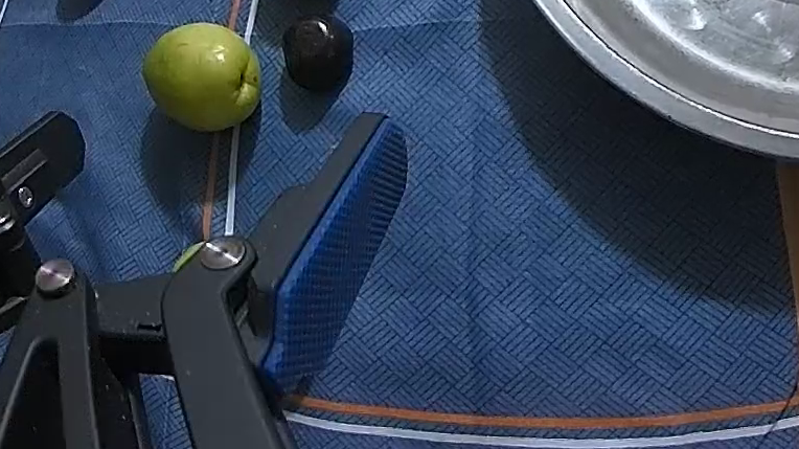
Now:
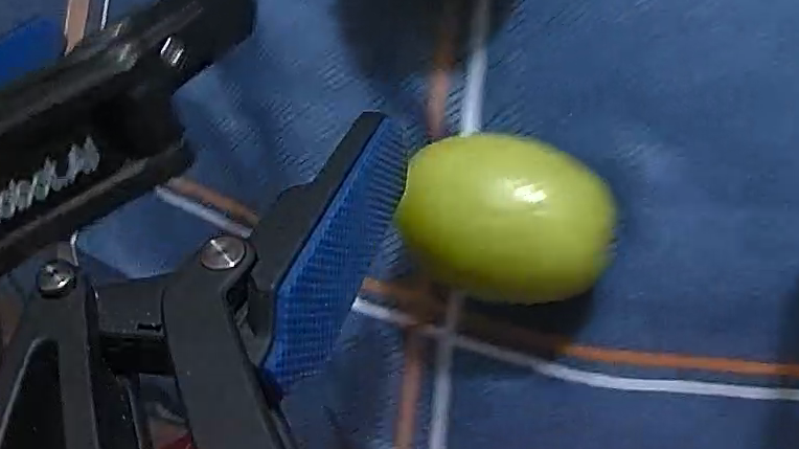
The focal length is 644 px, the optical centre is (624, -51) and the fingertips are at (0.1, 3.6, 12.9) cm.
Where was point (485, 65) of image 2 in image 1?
[236, 196]
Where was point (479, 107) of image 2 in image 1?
[233, 226]
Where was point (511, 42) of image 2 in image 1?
[252, 179]
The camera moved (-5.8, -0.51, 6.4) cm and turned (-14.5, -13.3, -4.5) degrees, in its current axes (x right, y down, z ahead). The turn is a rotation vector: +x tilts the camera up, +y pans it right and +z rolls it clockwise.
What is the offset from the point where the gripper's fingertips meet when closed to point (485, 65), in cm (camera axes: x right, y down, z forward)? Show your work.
In image 1: (236, 196)
Lens distortion: too large to triangulate
Estimated depth ≈ 16.8 cm
Right of the camera = (x − centre x) × depth ÷ focal length = (485 − 624) × 16.8 ÷ 644 = -3.6 cm
Down from the camera = (y − centre y) × depth ÷ focal length = (65 − (-51)) × 16.8 ÷ 644 = 3.0 cm
Offset = (right, down, depth) − fingertips = (-3.6, 3.0, 16.8) − (0.1, 3.6, 12.9) = (-3.7, -0.6, 3.9) cm
Between the fingers? no
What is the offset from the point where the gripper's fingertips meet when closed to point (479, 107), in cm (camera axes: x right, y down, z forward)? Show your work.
In image 1: (233, 226)
Lens distortion: too large to triangulate
Estimated depth ≈ 16.6 cm
Right of the camera ≈ -3.9 cm
Down from the camera ≈ 4.2 cm
Offset = (right, down, depth) − fingertips = (-3.9, 4.2, 16.6) − (0.1, 3.6, 12.9) = (-4.0, 0.6, 3.7) cm
Between the fingers? no
